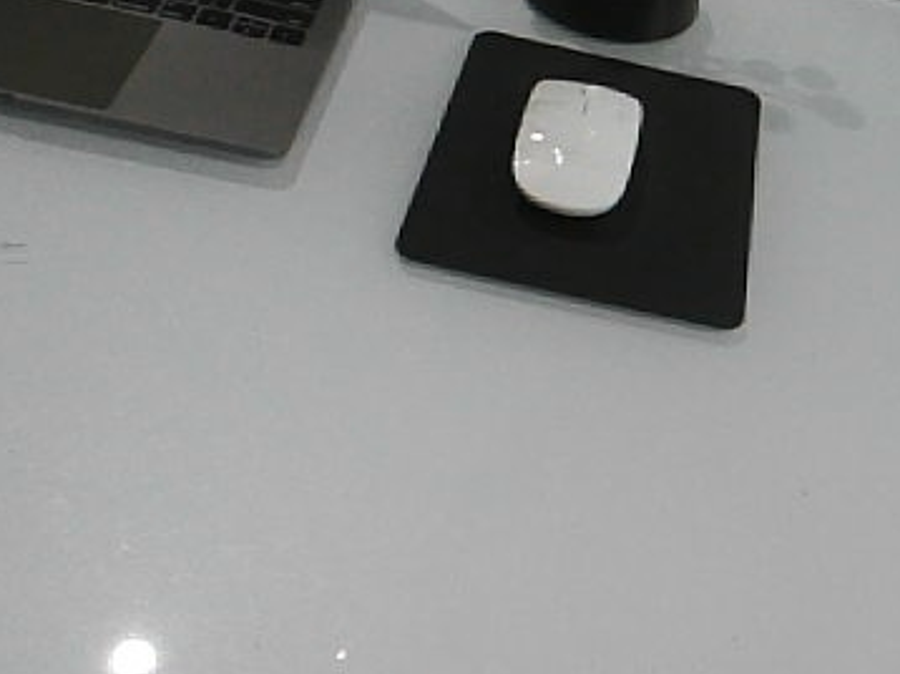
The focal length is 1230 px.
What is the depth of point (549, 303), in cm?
56.2
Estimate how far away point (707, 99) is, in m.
0.689
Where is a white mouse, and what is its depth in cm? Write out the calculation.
Location: (581, 129)
Opposite edges: (519, 134), (631, 162)
Apparent size = √((631 - 519)² + (162 - 134)²) = 115 px
Real size ≈ 5.7 cm
Depth = focal length · real size / apparent size = 1230 · 5.7 / 115 = 61.0 cm
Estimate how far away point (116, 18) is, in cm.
63.4
